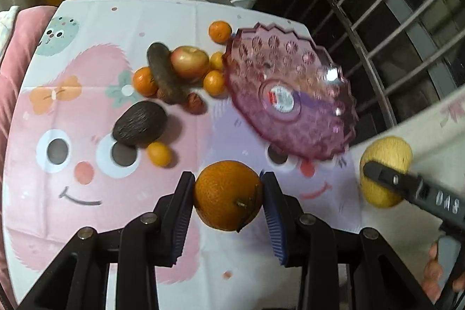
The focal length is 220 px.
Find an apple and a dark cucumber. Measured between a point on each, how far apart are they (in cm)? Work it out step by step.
Apple: pixel (190, 60), depth ≈ 31.8 cm
Dark cucumber: pixel (165, 73), depth ≈ 29.0 cm
Offset in the image plane ≈ 4.0 cm
Depth offset = 31.8 - 29.0 = 2.8 cm
Straight-line distance = sqrt(offset in the image plane^2 + depth offset^2) = sqrt(4.0^2 + 2.8^2) = 4.9 cm
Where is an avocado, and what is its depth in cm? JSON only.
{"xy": [139, 124], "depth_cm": 26.4}
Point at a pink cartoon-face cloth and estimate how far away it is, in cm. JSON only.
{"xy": [86, 174], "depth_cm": 25.8}
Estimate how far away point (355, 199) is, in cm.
37.3
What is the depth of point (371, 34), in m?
0.487
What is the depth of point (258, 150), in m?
0.353
